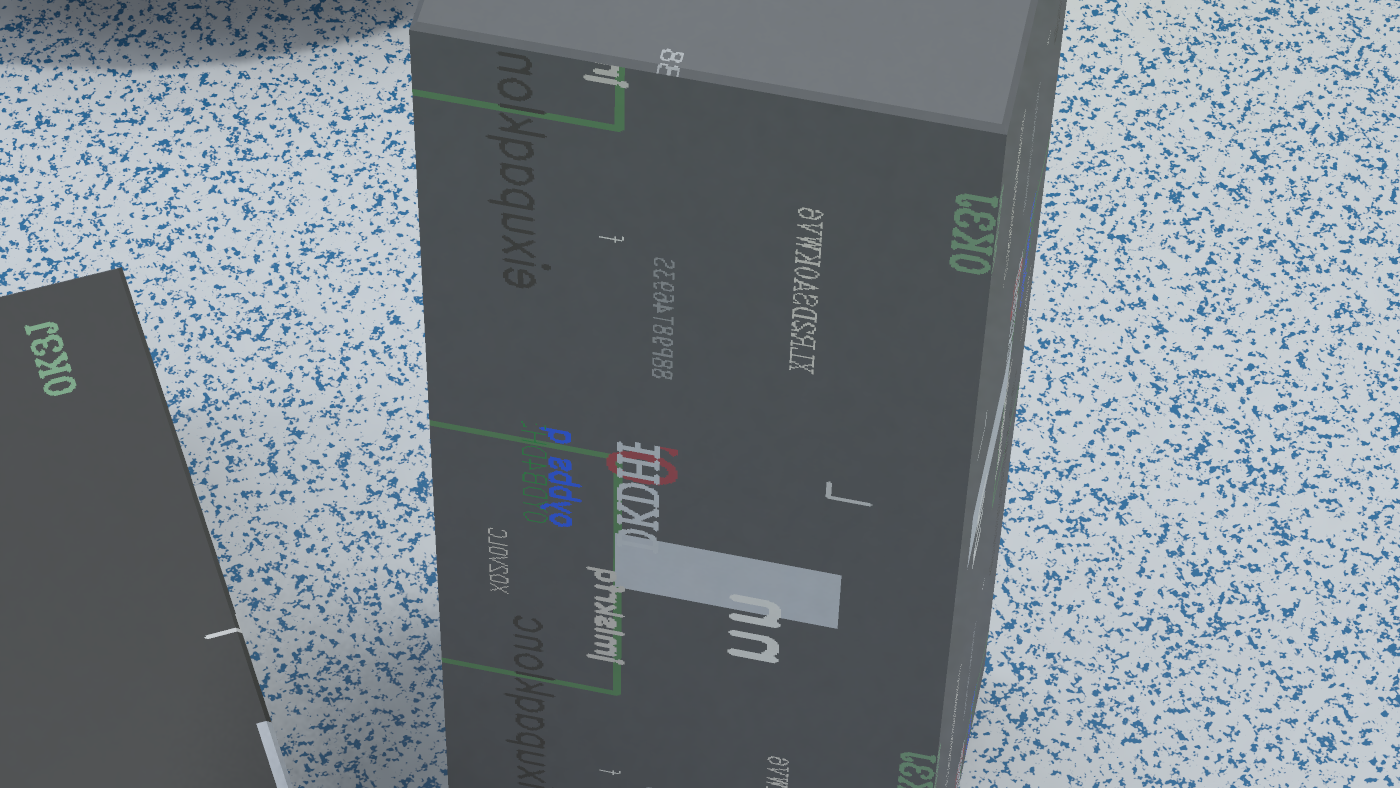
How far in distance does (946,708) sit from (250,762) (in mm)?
110

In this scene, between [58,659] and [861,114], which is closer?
[861,114]

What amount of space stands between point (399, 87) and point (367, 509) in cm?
9.3

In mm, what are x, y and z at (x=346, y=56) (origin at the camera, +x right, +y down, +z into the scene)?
(-64, -61, 798)

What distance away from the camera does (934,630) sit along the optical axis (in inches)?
23.38

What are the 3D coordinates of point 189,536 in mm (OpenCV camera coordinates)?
(-79, 22, 685)

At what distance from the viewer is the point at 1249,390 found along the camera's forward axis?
2.479 feet

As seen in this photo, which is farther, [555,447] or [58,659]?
[58,659]

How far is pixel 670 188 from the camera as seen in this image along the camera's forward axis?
0.533 m

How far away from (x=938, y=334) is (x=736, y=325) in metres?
0.026

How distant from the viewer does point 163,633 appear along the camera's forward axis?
2.210 feet

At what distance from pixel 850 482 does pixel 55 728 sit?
153 millimetres

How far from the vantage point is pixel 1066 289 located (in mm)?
768

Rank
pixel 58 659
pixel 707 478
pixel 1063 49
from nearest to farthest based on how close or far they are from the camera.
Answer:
pixel 707 478, pixel 58 659, pixel 1063 49

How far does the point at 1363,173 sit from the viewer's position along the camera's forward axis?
786 mm

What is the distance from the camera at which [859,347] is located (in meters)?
0.549

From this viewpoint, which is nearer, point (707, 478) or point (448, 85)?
point (448, 85)

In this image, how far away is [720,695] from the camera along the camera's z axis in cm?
61.8

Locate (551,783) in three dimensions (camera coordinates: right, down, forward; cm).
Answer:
(-2.2, 5.7, 64.6)

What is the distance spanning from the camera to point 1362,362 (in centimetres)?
76.0

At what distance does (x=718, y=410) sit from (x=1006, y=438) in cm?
9.4

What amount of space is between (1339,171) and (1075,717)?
0.419 feet

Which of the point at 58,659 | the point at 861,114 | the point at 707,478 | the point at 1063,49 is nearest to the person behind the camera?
the point at 861,114
